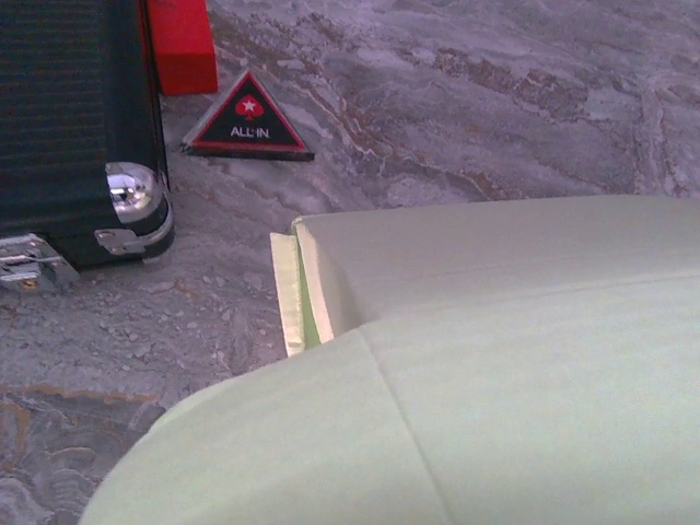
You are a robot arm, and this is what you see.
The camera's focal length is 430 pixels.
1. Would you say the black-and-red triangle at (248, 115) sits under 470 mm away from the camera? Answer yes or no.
yes
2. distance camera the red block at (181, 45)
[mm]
215 mm
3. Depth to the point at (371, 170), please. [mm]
248 mm
